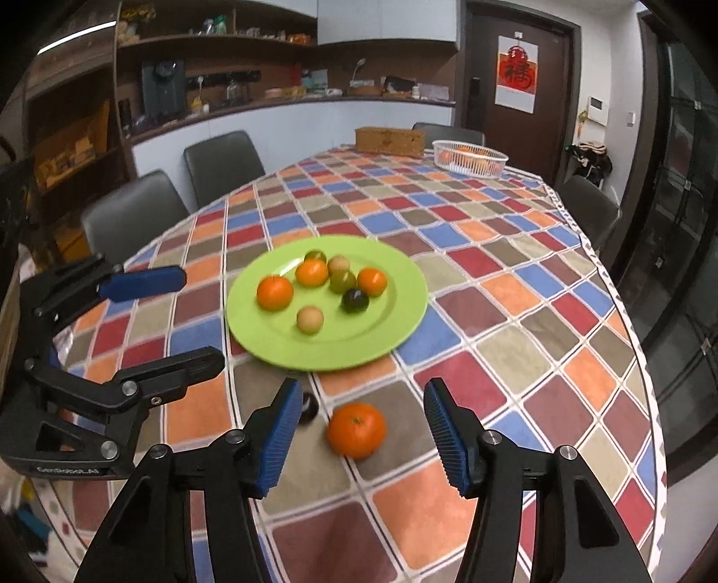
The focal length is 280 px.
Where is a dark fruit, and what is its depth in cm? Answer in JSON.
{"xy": [355, 300], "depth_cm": 27.5}
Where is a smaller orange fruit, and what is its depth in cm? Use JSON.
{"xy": [275, 290], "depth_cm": 27.4}
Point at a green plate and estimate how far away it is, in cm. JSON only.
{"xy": [348, 341], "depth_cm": 25.2}
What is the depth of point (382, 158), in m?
0.864
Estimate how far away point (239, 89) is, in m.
1.187
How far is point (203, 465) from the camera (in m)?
0.065
